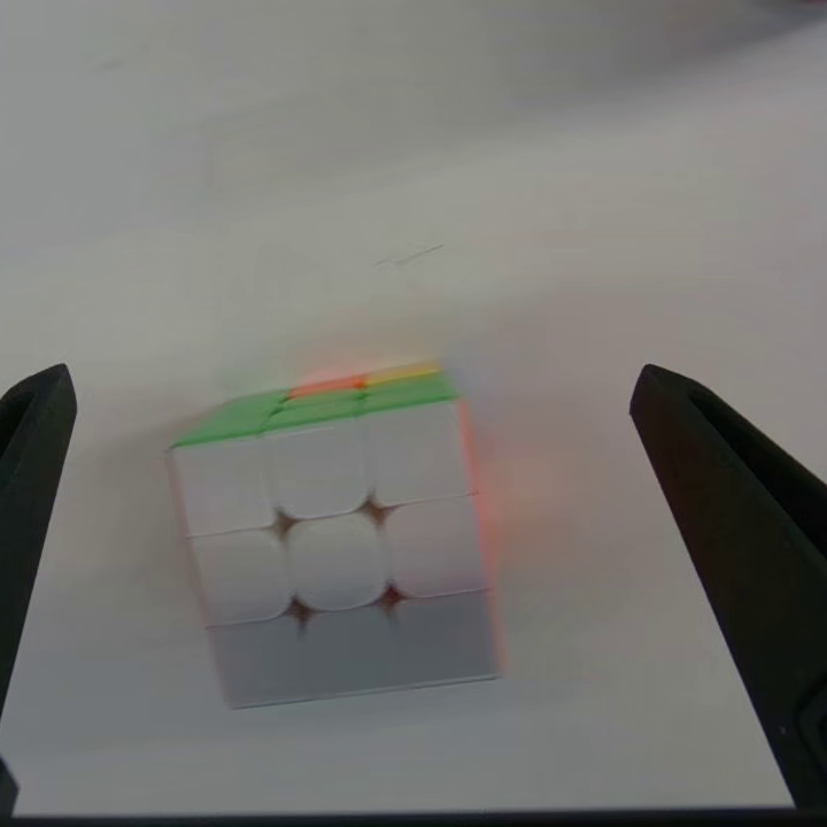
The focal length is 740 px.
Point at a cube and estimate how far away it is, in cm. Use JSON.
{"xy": [337, 539], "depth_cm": 14.0}
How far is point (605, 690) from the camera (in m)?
0.20
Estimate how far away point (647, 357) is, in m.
0.18
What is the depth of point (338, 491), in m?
0.14
